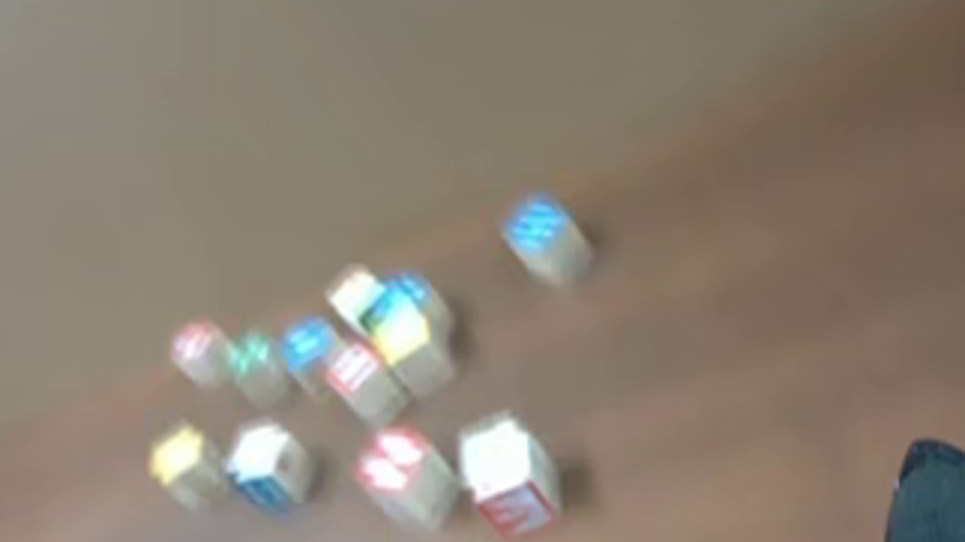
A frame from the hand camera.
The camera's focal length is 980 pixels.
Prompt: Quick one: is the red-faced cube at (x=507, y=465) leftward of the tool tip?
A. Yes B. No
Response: B. No

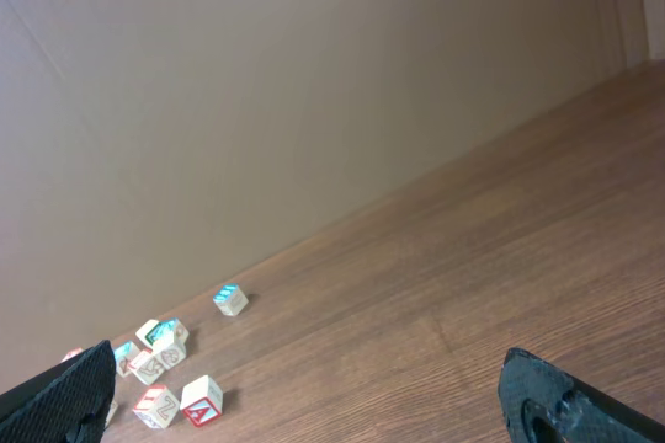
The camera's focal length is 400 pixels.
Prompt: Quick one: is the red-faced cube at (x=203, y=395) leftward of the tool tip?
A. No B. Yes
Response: B. Yes

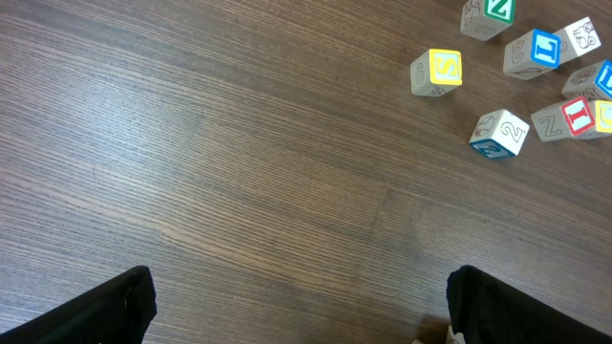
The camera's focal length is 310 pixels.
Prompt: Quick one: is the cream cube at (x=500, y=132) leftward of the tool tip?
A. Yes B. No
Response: B. No

